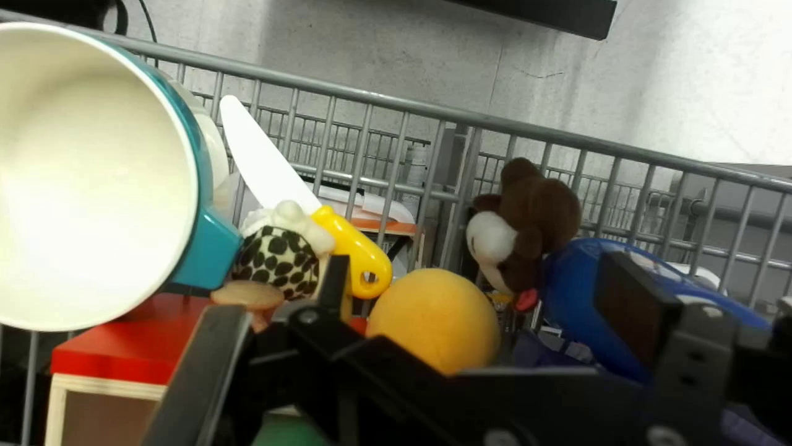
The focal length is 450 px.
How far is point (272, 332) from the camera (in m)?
0.115
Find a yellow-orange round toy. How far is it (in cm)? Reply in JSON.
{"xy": [436, 319], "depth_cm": 21.2}
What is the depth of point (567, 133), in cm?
24.8
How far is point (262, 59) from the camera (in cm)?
94.4
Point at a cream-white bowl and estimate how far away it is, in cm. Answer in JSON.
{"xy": [86, 186], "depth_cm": 22.3}
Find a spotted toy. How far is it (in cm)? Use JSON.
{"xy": [276, 257], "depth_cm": 22.4}
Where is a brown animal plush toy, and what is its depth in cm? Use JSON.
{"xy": [534, 214], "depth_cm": 21.5}
